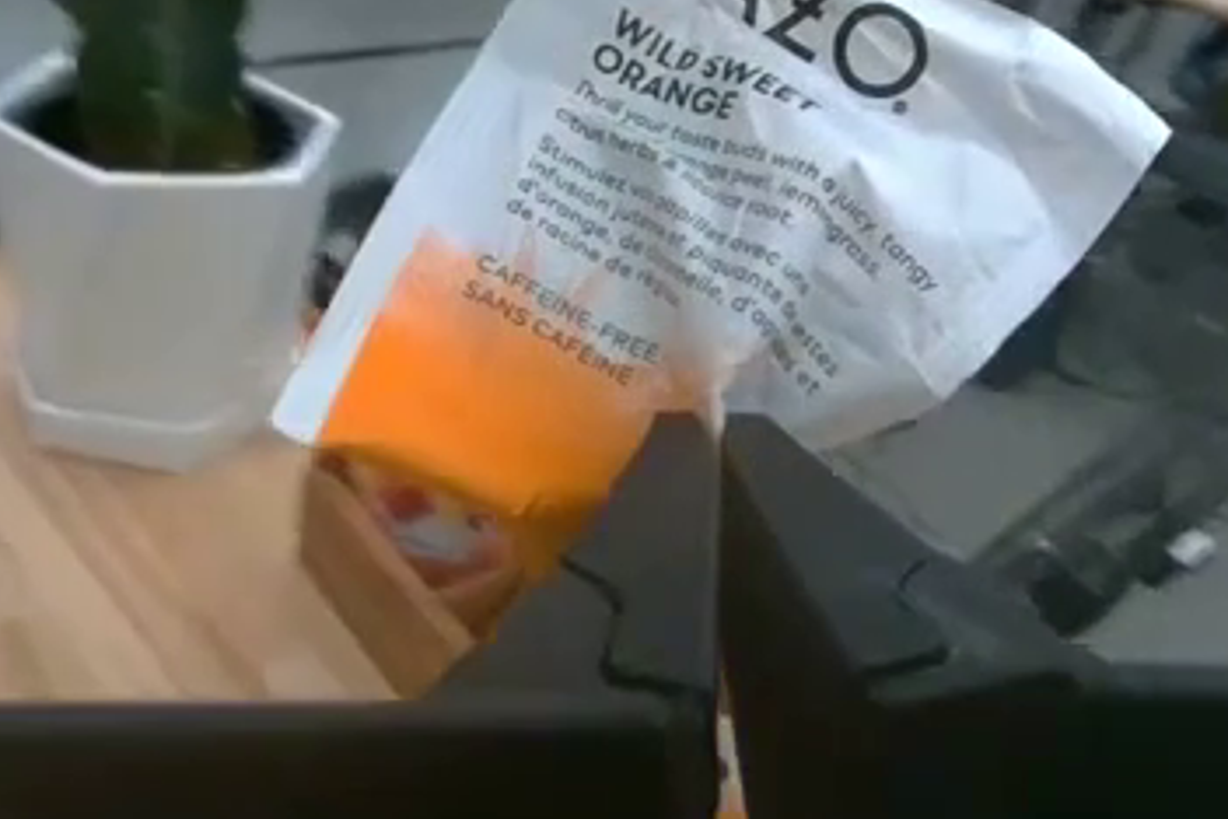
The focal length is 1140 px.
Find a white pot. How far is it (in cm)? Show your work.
Location: (155, 260)
Edges: (3, 249), (301, 286)
Apparent size = √((301 - 3)² + (286 - 249)²) = 300 px
Physical size ≈ 11.8 cm
Distance from the camera = focal length × physical size / apparent size = 1140 × 11.8 / 300 = 44.8 cm
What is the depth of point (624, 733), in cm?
3.5
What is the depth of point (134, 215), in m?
0.423
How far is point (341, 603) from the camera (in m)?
0.437
